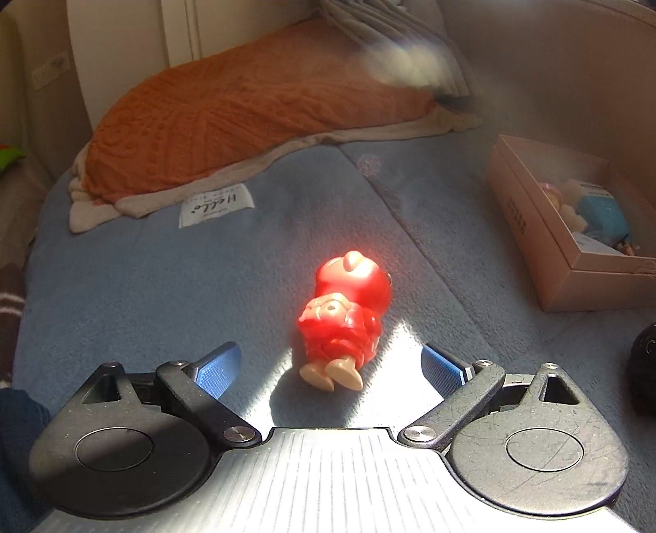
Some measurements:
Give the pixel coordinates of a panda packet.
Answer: not in view
